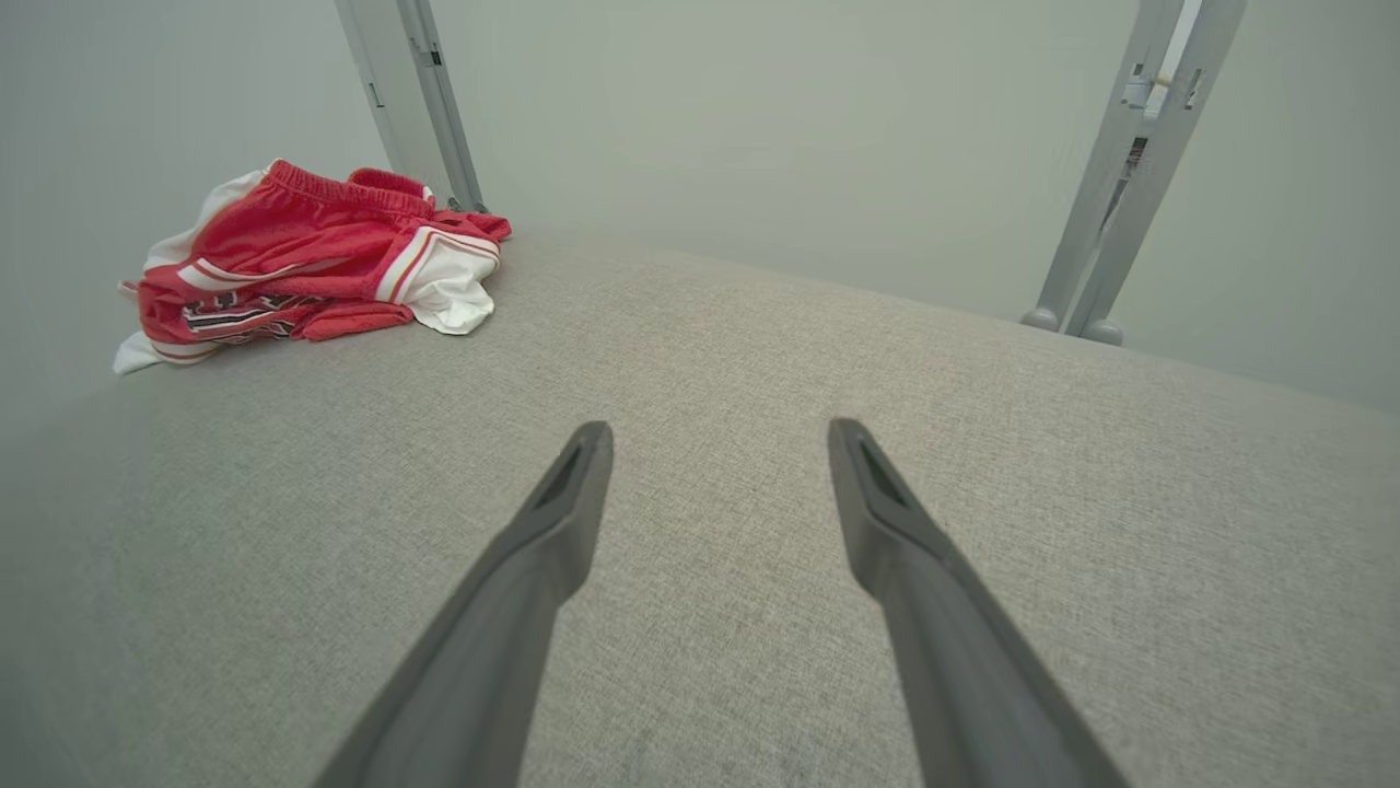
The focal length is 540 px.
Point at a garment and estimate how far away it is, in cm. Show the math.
Location: (318, 258)
Edge pixels: (296, 168), (316, 340)
Size in the image = sqrt((316 - 296)^2 + (340 - 168)^2) = 173 px
True size ≈ 12.1 cm
Depth = focal length * true size / size in the image = 540 * 12.1 / 173 = 37.8 cm
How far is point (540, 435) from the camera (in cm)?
28.8
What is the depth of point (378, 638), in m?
0.211
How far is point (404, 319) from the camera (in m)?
0.390
